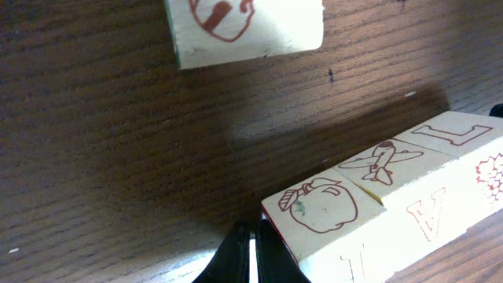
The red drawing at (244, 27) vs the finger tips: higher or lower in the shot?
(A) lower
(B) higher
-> B
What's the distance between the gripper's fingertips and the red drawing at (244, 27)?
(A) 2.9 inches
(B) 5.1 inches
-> A
